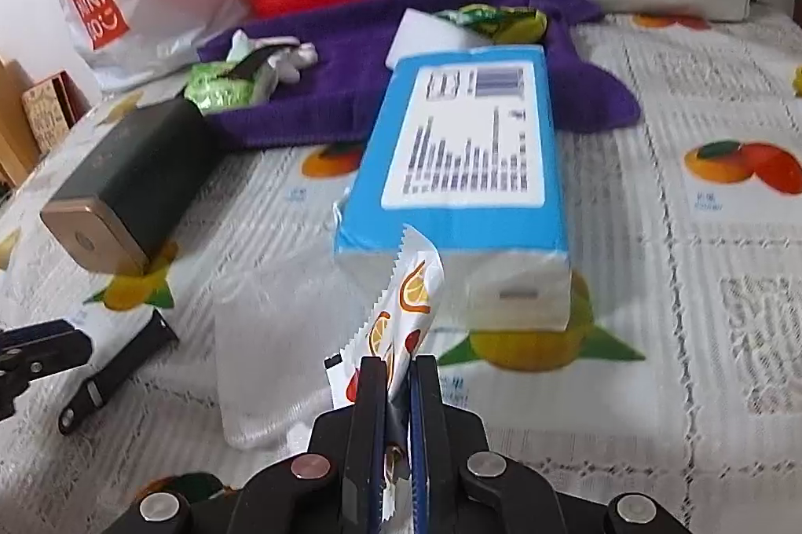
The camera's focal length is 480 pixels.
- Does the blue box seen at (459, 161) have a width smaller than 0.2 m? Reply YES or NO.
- YES
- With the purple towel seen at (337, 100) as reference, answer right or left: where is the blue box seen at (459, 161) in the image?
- right
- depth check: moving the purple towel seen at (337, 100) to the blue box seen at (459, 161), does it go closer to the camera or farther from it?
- closer
